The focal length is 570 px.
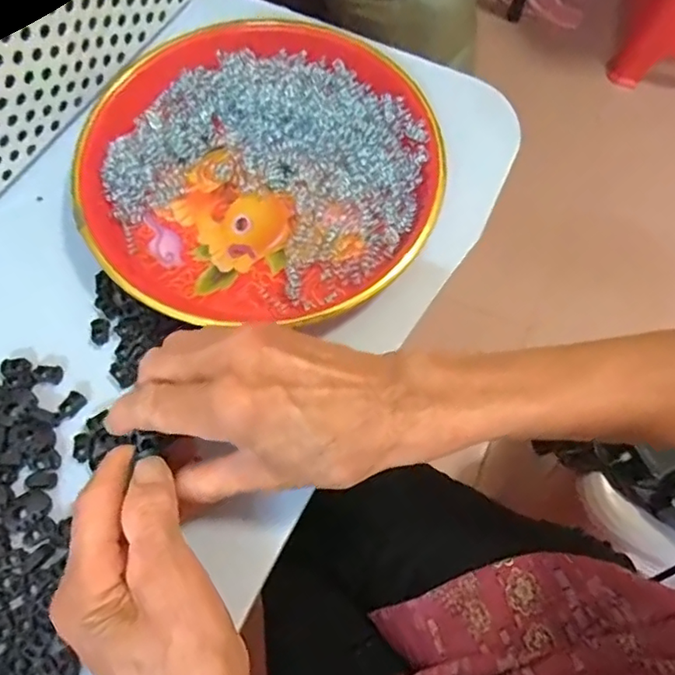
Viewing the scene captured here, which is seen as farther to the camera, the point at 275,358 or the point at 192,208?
the point at 192,208

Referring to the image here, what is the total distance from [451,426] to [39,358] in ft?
0.771

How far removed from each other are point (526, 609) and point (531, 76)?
152.3cm

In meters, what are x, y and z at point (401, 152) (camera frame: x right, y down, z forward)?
(0.041, -0.117, 0.364)

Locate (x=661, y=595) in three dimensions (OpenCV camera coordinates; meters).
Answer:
(0.226, 0.180, 0.401)

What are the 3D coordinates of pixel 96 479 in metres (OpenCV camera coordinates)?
(-0.108, 0.063, 0.257)

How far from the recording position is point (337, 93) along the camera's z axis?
379 mm

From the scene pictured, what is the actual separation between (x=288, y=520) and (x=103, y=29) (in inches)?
12.85

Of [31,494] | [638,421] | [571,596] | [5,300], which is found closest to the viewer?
[638,421]

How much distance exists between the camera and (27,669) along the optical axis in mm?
270

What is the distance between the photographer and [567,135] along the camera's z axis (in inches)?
61.30

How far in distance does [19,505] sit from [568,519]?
0.637m

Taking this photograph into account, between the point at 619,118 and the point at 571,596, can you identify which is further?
the point at 619,118

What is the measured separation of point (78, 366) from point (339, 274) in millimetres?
160

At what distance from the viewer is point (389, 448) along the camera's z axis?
0.798ft

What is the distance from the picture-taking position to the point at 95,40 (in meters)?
0.368

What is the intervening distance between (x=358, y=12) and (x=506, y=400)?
3.850 feet

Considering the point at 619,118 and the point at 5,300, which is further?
the point at 619,118

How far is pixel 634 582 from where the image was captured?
411 millimetres

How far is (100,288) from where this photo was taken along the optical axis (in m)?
0.344

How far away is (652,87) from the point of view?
4.736 feet

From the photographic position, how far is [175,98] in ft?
1.245

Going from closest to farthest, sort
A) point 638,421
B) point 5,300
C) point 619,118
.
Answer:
point 638,421 < point 5,300 < point 619,118
